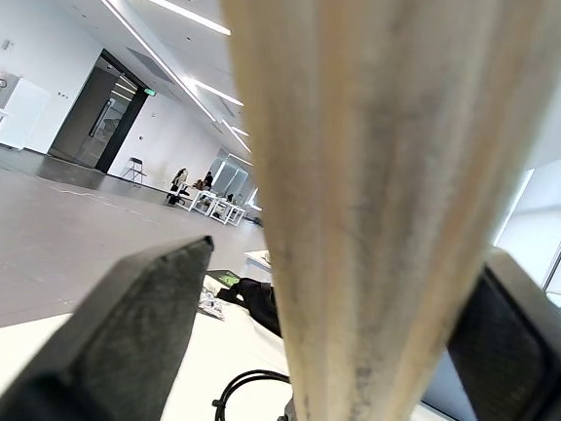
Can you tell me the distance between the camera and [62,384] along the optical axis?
0.148 ft

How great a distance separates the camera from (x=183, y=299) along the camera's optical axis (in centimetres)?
7.7

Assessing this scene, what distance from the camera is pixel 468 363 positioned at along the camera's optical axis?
61mm

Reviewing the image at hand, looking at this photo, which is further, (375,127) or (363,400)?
(363,400)

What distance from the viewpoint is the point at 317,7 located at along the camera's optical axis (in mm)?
47

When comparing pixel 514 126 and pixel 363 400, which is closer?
pixel 514 126

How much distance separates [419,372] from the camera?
7.8 cm

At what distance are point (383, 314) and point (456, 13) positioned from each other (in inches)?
2.44

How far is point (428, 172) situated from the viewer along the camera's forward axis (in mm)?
56

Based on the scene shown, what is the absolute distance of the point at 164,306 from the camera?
68 mm

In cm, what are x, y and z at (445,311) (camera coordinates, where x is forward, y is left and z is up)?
(6.9, -4.1, -2.5)

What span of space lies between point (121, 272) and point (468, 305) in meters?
0.076

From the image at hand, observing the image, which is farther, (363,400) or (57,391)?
(363,400)

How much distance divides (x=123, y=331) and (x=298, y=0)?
6.3 centimetres

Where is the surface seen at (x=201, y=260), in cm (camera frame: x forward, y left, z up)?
(8.7, 2.3, -1.5)

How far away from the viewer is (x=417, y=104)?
0.052 metres

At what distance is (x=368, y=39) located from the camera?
48 millimetres

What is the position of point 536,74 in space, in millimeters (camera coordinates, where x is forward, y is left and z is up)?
(49, -44, 23)

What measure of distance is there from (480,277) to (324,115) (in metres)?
0.048

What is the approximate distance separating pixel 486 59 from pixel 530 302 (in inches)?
1.77

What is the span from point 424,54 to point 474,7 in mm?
13
